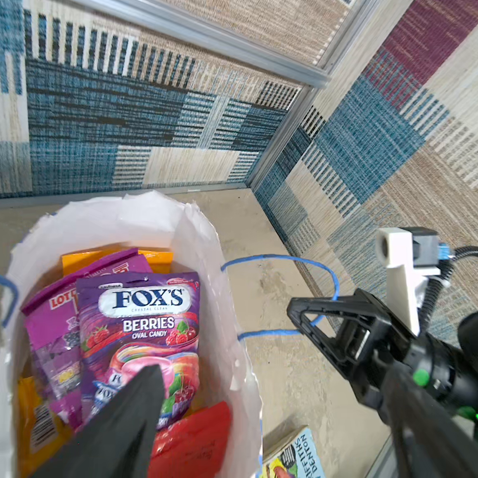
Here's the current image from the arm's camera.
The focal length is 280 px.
How far do you have to raise or lower the gripper, in its own frame, to point straight at the yellow packet seen at (43, 432) (centimetres)? Use signs: + is down.
Answer: 22.1
Which side would I find the yellow packet seen at (43, 432) on relative to my fingers, left or right?
Answer: left
Sideways distance, fingertips to the purple packet seen at (137, 310) (centimetres)? Use signs: + is right.
Answer: -14.5
Estimate the camera's range to the purple packet seen at (137, 310). Report lengths in centimetres.
Answer: 30.4
Going 6 cm along the direction the fingers point: short of the yellow packet seen at (43, 432) still? (Y/N)
Answer: Y
